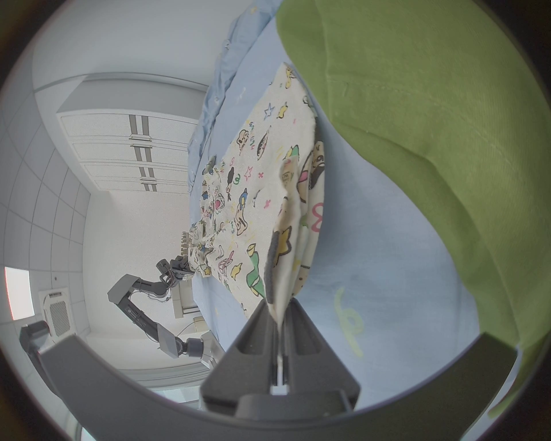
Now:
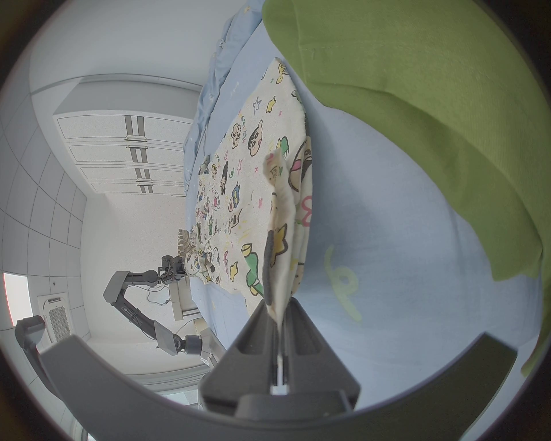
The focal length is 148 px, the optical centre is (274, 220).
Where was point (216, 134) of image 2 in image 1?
[222, 140]
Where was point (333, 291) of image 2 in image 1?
[339, 328]
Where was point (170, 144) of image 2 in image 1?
[175, 144]
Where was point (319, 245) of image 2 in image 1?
[330, 285]
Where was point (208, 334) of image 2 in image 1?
[210, 338]
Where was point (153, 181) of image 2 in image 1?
[157, 179]
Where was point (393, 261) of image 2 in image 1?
[398, 313]
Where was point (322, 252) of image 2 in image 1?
[332, 292]
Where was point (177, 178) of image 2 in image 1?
[181, 177]
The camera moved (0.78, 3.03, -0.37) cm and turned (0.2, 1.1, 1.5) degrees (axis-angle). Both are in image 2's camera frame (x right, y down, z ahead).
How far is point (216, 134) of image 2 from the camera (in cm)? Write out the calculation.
Match in image 1: (222, 140)
Lens distortion: too large to triangulate
Depth ≈ 40.0 cm
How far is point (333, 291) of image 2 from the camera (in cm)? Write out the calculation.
Match in image 1: (339, 328)
Lens distortion: too large to triangulate
Depth ≈ 9.7 cm
